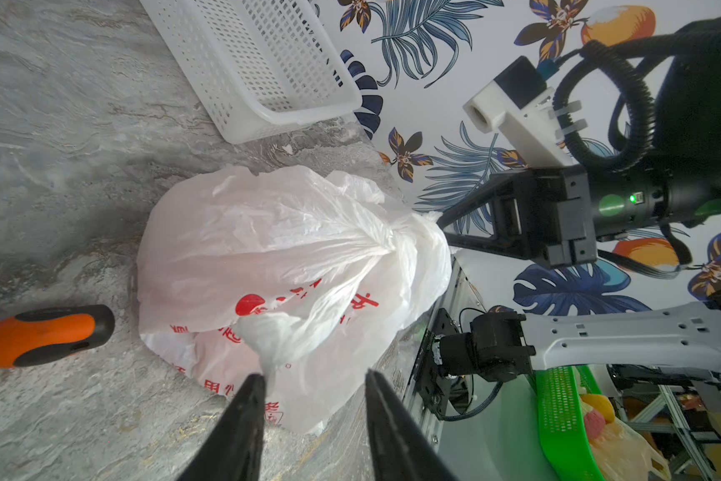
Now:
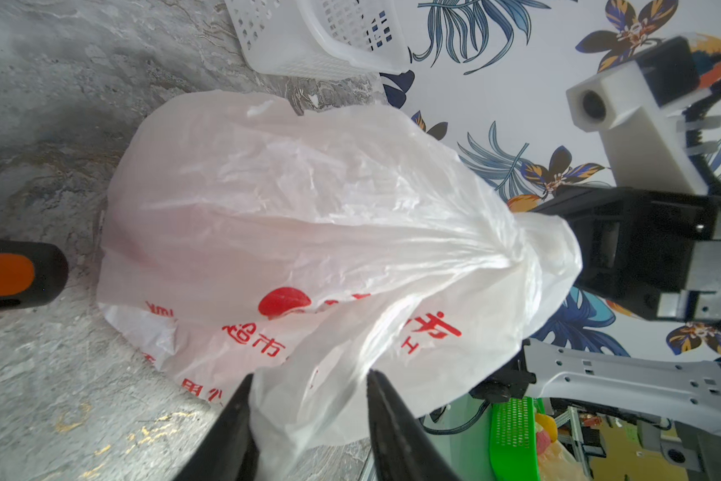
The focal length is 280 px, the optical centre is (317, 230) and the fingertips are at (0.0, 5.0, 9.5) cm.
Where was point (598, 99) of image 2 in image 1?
[478, 111]
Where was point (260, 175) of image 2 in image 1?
[223, 232]
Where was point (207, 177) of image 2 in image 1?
[193, 239]
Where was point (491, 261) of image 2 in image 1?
[374, 251]
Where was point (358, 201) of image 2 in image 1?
[282, 234]
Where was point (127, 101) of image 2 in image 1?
[139, 196]
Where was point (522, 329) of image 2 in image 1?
[408, 291]
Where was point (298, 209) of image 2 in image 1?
[249, 247]
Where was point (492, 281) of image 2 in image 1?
[390, 263]
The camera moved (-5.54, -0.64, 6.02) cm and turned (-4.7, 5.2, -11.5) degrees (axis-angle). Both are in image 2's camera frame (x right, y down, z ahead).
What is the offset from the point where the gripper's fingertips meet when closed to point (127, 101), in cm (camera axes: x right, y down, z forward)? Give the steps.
Same point in image 1: (139, 196)
Lens distortion: small, but non-square pixels can throw off triangulation
Estimated depth ≈ 19.7 cm
Right of the camera ≈ -13.4 cm
Down from the camera ≈ -8.5 cm
Offset = (right, down, depth) - fingertips = (-13.4, -8.5, 19.7) - (0.0, 5.0, 9.5) = (-13.4, -13.5, 10.2) cm
Between the fingers? no
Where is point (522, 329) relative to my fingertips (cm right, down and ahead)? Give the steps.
Same point in image 1: (408, 291)
Lens distortion: small
With the camera's turn undone = (408, 291) rotated by (4.7, -5.2, 11.5) degrees = (368, 280)
Shift in x = 368 - 522 = -154 px
Pixels from centre = 368 - 317 = 51 px
Depth = (focal length × move right - pixels from centre × move ahead) / shift = (280 × (-5.54) - 51 × 6.02) / (-154) = (-1551.2 - 307.02) / (-154) = -1858.22 / (-154) = 12.1 cm
Right of the camera ≈ 8.9 cm
Down from the camera ≈ 4.0 cm
Offset = (right, down, depth) - fingertips = (8.9, 4.0, 12.1) - (0.0, 5.0, 9.5) = (8.9, -1.0, 2.6) cm
Between the fingers? no
